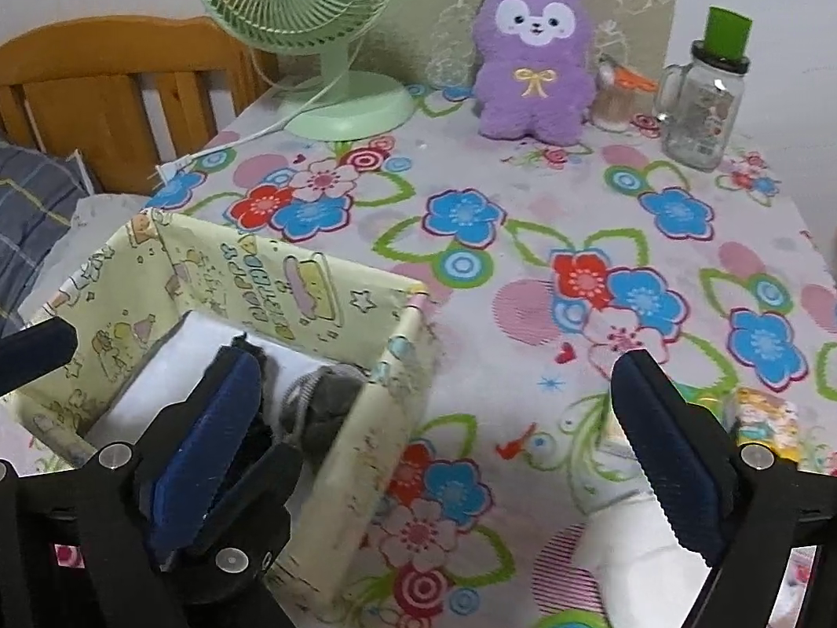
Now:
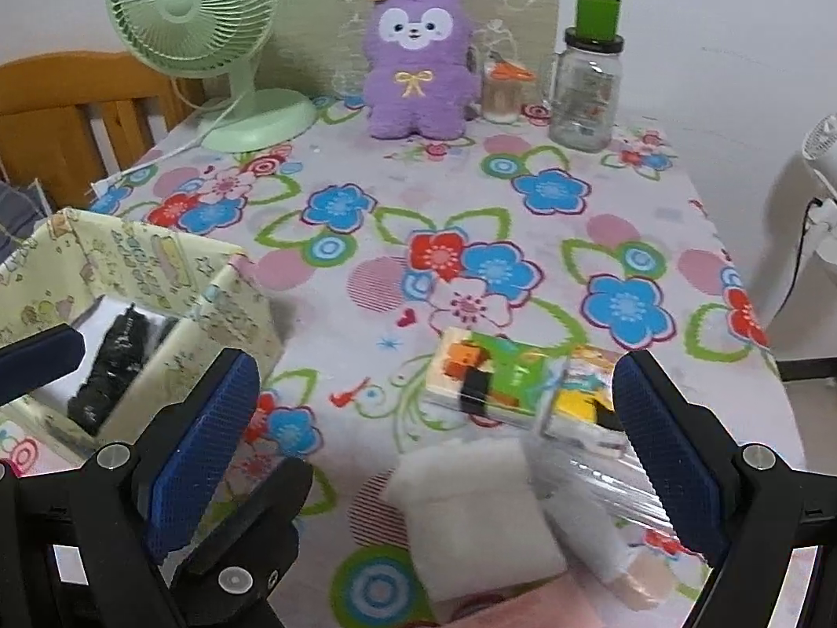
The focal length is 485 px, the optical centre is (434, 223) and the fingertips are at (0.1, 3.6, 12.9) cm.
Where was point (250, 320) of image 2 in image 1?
[421, 368]
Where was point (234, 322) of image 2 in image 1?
[412, 376]
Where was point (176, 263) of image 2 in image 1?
[316, 292]
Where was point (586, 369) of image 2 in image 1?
[757, 415]
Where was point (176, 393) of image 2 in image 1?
[362, 478]
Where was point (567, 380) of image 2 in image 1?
[742, 428]
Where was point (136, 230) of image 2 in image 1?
[259, 247]
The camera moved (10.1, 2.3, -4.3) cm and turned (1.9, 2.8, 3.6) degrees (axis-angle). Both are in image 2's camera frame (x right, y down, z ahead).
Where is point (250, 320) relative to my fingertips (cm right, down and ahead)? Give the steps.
Same point in image 1: (421, 368)
Lens distortion: too large to triangulate
Depth: about 28.1 cm
Right of the camera: about -11.4 cm
Down from the camera: about 6.0 cm
Offset = (right, down, depth) - fingertips = (-11.4, 6.0, 28.1) - (0.1, 3.6, 12.9) = (-11.5, 2.4, 15.2) cm
Between the fingers? no
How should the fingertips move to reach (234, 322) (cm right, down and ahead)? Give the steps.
Same point in image 1: (412, 376)
Lens distortion: too large to triangulate
Depth: about 26.4 cm
Right of the camera: about -11.7 cm
Down from the camera: about 5.8 cm
Offset = (right, down, depth) - fingertips = (-11.7, 5.8, 26.4) - (0.1, 3.6, 12.9) = (-11.8, 2.2, 13.5) cm
Between the fingers? no
